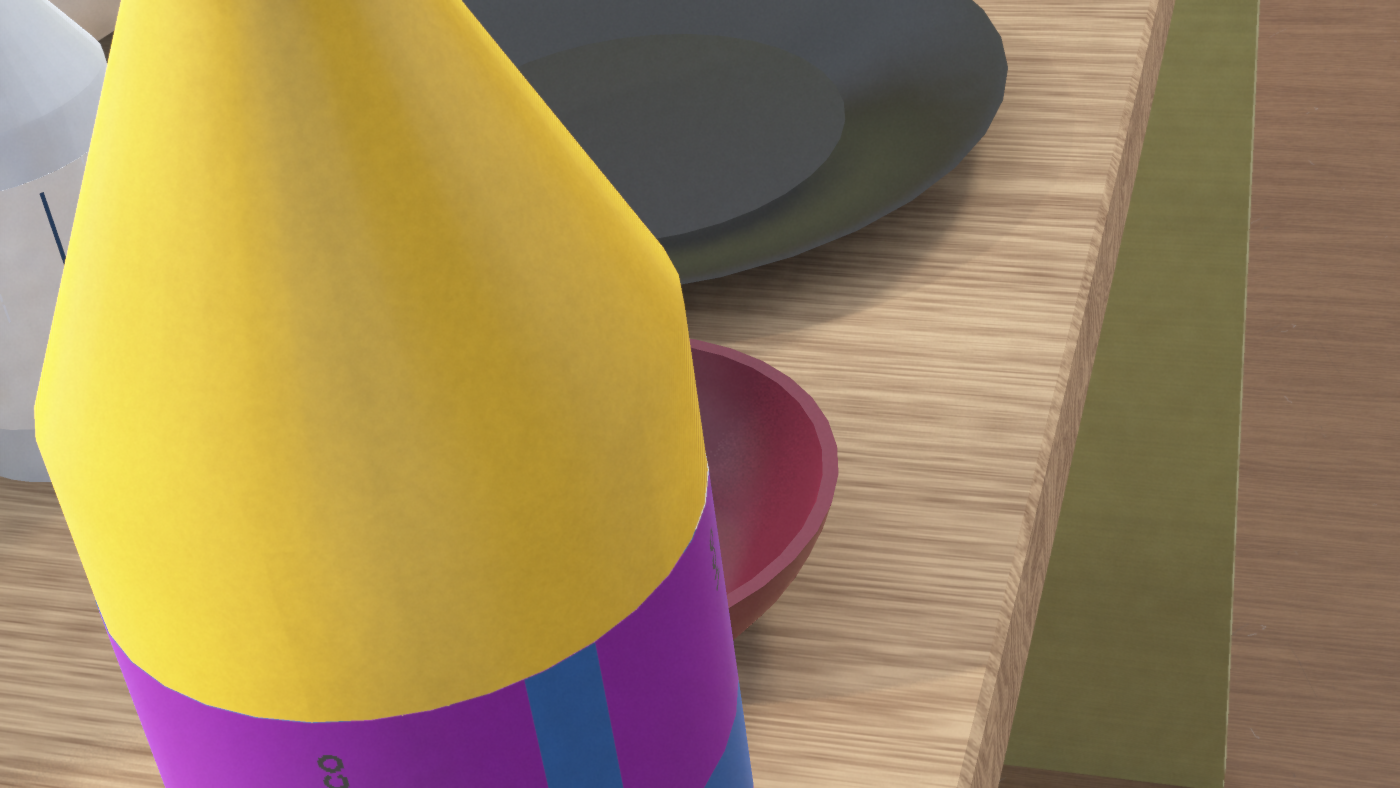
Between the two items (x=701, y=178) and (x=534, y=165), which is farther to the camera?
(x=701, y=178)

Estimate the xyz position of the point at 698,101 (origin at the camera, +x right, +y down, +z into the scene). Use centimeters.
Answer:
(0.0, -8.1, 58.3)

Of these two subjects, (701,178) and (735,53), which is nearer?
(701,178)

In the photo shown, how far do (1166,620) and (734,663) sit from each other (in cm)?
102.8

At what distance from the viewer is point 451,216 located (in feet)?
0.64

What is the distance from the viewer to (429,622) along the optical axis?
0.666ft

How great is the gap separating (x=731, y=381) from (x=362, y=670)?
9.22 inches

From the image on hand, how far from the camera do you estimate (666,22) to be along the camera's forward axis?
62.2 centimetres

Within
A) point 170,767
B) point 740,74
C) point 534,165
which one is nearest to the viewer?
point 534,165

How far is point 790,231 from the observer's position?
0.50 metres

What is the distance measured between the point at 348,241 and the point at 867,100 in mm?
389

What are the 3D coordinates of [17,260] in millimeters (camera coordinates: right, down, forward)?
(-145, -28, 445)

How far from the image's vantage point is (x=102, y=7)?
2.042 ft

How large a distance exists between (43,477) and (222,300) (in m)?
0.30

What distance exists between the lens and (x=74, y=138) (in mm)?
442

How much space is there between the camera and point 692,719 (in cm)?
23.4

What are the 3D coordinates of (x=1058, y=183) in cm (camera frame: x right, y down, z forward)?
(9.1, -5.3, 53.4)

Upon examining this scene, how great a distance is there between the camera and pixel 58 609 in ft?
1.45

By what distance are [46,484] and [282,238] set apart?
1.015 feet

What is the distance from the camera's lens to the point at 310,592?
0.653ft

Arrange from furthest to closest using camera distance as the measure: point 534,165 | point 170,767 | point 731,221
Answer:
point 731,221 > point 170,767 > point 534,165

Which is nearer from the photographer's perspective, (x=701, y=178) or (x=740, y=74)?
(x=701, y=178)

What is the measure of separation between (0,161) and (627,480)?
0.878ft
